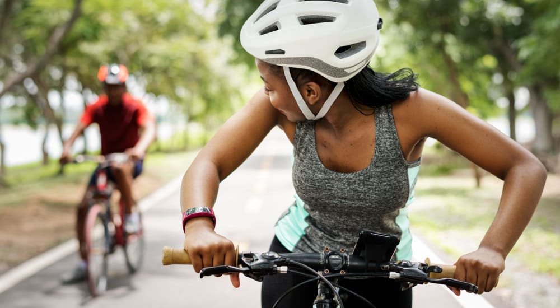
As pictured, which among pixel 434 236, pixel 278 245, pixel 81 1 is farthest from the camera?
pixel 81 1

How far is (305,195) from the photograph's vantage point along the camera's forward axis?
7.14 ft

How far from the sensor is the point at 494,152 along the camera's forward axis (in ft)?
6.44

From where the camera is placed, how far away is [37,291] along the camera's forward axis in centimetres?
584

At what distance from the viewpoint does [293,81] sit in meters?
1.96

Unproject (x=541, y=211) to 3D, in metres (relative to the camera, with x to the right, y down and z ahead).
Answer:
(4.52, 0.99, 10.49)

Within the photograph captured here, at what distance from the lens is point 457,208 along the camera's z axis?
429 inches

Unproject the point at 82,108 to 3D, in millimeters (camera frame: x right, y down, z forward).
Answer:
(-9035, -2058, 27672)

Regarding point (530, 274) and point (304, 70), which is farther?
point (530, 274)

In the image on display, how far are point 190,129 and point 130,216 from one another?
6376 cm

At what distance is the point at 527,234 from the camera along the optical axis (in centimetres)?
823

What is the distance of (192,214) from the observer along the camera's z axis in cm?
189

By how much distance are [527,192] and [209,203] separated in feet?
3.34

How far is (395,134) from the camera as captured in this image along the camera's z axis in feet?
6.82

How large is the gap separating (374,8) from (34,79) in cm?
2215

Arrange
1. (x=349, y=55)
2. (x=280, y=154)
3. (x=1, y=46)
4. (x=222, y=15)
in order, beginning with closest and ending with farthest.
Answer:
(x=349, y=55) → (x=222, y=15) → (x=1, y=46) → (x=280, y=154)

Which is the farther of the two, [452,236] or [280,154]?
[280,154]

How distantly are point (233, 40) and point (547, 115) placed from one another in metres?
11.8

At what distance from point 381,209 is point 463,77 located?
2034 cm

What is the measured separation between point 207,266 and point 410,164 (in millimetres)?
810

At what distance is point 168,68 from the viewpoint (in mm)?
25359

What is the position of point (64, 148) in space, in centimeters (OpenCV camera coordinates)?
(-204, -6, 574)

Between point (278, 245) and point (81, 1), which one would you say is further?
point (81, 1)
